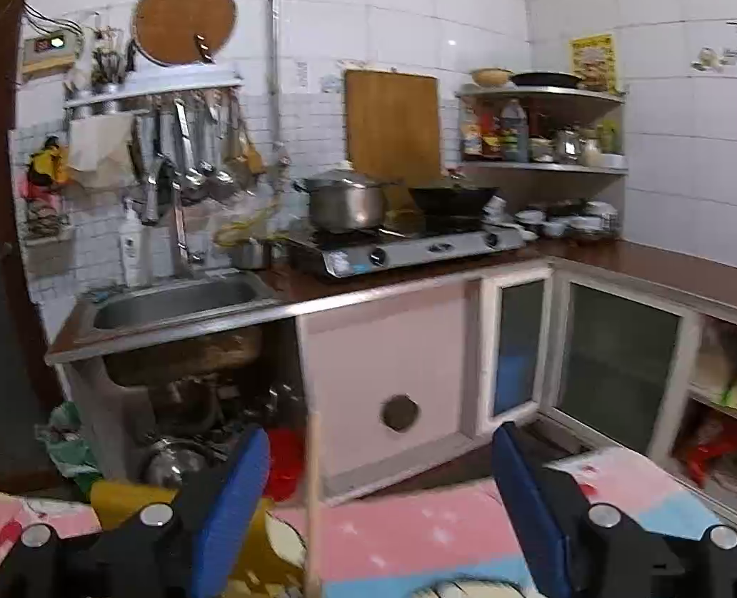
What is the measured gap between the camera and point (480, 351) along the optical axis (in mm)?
1362

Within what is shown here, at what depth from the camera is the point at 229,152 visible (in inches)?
52.75

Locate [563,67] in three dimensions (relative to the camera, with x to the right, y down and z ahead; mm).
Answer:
(931, -1126, 1759)

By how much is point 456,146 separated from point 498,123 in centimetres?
21.3

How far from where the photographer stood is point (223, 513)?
0.08 m

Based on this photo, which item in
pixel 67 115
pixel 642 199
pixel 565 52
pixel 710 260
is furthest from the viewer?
pixel 565 52

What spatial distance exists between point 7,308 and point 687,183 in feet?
8.45

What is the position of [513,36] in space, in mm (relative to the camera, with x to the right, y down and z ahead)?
(713, -1314, 1825)

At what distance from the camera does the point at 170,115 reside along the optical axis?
1.20 m

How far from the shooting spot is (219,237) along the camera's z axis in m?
1.40

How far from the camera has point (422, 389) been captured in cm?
135.3

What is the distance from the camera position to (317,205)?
4.127ft

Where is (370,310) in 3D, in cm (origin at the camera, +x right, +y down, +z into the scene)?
(0.7, 3.1, 117.6)

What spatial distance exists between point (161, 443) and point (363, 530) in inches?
39.82

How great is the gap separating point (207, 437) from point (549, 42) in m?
2.27

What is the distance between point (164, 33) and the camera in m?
1.15

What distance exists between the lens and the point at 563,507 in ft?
0.25

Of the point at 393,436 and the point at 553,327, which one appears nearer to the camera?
the point at 393,436

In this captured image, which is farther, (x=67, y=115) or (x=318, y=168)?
(x=318, y=168)

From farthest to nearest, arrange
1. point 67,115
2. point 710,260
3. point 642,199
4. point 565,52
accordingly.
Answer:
point 565,52
point 642,199
point 710,260
point 67,115

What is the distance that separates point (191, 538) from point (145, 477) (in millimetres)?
1261

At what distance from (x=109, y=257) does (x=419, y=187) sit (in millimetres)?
1064

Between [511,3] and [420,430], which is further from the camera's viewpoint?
[511,3]
